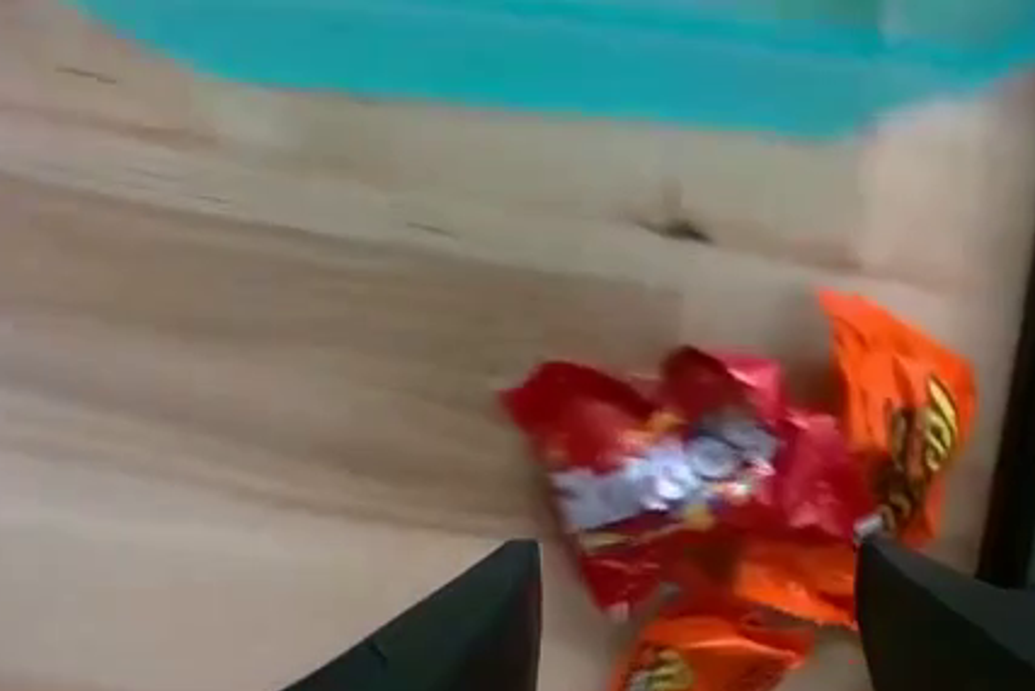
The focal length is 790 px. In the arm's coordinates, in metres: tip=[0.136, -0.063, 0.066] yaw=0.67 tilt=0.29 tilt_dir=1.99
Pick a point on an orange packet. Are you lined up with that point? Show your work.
Orange packet: pixel (704, 665)
Spot straight below the gripper: (663, 501)
Offset right in the picture ≈ 0.010 m
Offset up in the picture ≈ -0.040 m
Picture right, in the arm's axes = (cos(yaw), sin(yaw)) = (cos(0.67), sin(0.67)) = (0.784, 0.621)
Picture up, in the arm's axes = (-sin(yaw), cos(yaw)) = (-0.621, 0.784)
Move = offset right * picture right + offset up * picture up = 0.010 * (0.784, 0.621) + (-0.040) * (-0.621, 0.784) = (0.033, -0.025) m
Target = tip + move = (0.136, -0.063) + (0.033, -0.025) = (0.169, -0.088) m
Distance to move = sqrt(0.033^2 + (-0.025)^2) = 0.041 m
Lined up (within 0.02 m)? 0.041 >= 0.02, so no
